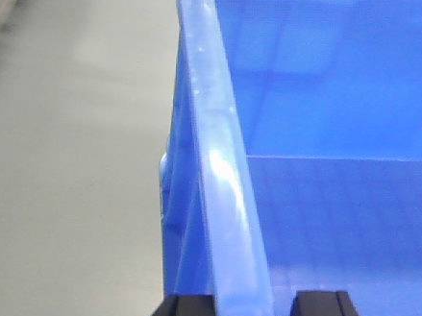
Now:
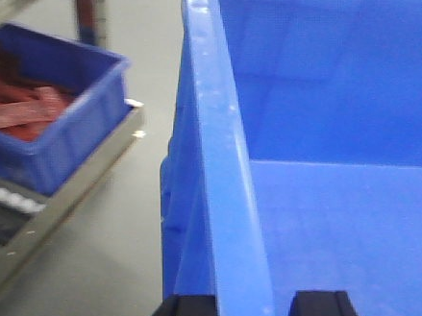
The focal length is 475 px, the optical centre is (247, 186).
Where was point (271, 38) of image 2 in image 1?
[275, 38]
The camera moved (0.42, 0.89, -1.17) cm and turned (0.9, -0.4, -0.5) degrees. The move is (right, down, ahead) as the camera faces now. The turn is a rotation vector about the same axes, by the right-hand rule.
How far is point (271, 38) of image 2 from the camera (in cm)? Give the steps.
In image 1: (275, 38)
Lens distortion: small
Without the rotation = (275, 38) rotated by (-0.9, 0.4, 0.5) degrees = (279, 46)
Shift in x = 279 - 271 = 8 px, too small to triangulate
Depth by eye ≈ 31.8 cm
